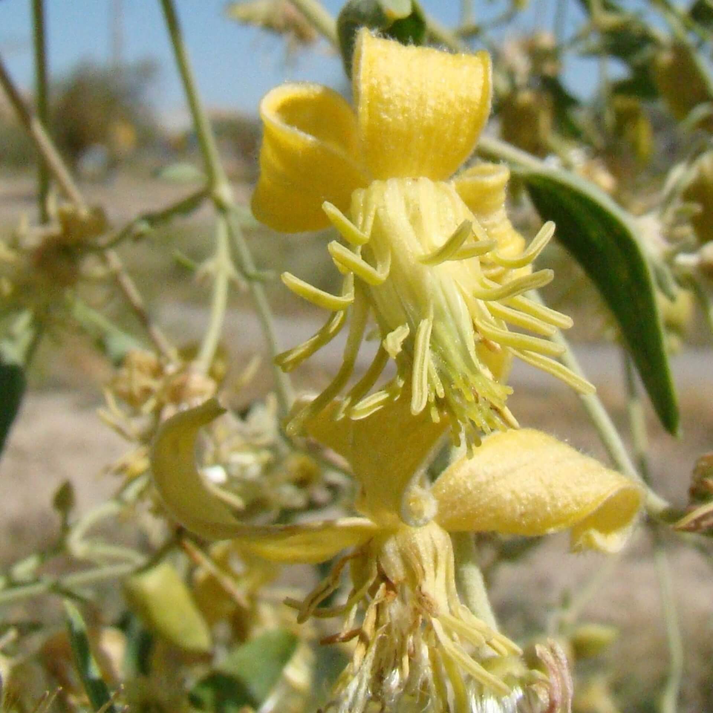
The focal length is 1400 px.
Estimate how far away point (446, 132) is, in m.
0.099
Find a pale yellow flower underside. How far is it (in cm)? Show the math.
Position in the image: (461, 494)
Opposite edges: (155, 480), (640, 494)
Size in pixels = sqrt((640 - 155)**2 + (494 - 480)**2) = 485 px
Actual size ~ 3.6 cm
Distance from the camera = focal length * actual size / size in pixels = 1400 * 3.6 / 485 = 10.4 cm
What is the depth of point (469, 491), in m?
0.105
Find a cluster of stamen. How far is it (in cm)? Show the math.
Position in the image: (429, 306)
Opposite edges: (324, 208), (589, 390)
Size in pixels = sqrt((589 - 324)**2 + (390 - 208)**2) = 321 px
Actual size ~ 2.2 cm
Distance from the camera = focal length * actual size / size in pixels = 1400 * 2.2 / 321 = 9.6 cm
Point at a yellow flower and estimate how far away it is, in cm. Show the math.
Position in the image: (409, 234)
Opposite edges: (358, 38), (478, 440)
Size in pixels = sqrt((478 - 358)**2 + (440 - 38)**2) = 420 px
Actual size ~ 3.0 cm
Distance from the camera = focal length * actual size / size in pixels = 1400 * 3.0 / 420 = 10.0 cm
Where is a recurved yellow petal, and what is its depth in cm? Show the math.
Position in the image: (220, 516)
Opposite edges: (151, 450), (329, 557)
Size in pixels = sqrt((329 - 151)**2 + (557 - 450)**2) = 208 px
Actual size ~ 1.6 cm
Distance from the camera = focal length * actual size / size in pixels = 1400 * 1.6 / 208 = 10.8 cm
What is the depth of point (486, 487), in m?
0.104
